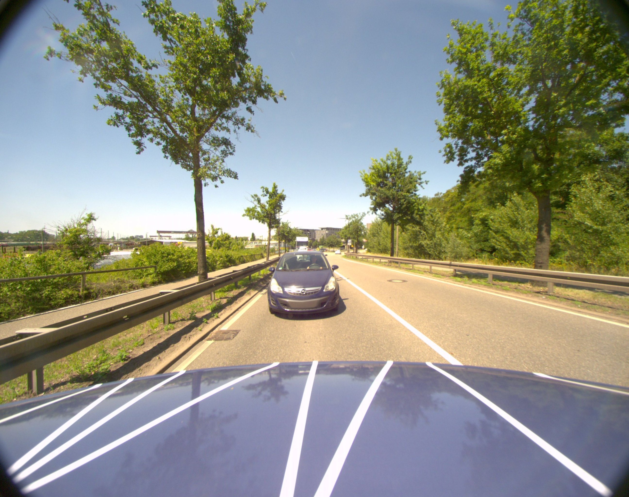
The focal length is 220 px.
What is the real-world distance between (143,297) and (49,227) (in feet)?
29.9

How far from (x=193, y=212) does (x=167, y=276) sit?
5.62 meters

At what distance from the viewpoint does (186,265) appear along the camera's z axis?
1180cm

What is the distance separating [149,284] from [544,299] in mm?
13100

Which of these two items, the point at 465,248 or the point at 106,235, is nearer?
the point at 106,235

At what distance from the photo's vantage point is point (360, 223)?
97.9 feet

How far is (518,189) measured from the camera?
697 cm

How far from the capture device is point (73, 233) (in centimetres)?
1099

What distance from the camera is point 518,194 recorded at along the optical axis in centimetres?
701

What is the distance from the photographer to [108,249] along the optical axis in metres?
13.7

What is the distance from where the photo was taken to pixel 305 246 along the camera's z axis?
45048 mm

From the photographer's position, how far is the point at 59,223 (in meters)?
11.7

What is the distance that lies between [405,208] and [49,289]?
62.6 ft

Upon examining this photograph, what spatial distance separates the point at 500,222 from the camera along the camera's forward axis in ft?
55.3

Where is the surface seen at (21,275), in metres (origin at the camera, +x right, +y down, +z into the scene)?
(-7.07, 0.59, 5.31)

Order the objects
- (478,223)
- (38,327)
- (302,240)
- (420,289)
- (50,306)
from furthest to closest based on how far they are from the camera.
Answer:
(302,240) → (478,223) → (420,289) → (50,306) → (38,327)

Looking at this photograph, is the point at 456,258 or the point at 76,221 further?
the point at 456,258

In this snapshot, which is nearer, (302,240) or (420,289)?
(420,289)

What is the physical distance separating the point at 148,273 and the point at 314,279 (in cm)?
798

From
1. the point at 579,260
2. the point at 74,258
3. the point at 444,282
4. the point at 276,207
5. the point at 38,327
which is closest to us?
the point at 38,327

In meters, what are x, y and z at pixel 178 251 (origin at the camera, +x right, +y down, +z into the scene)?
(-7.28, 0.02, 11.72)

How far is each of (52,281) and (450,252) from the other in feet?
81.0

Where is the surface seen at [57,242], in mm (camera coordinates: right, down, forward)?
(-13610, -448, 11645)
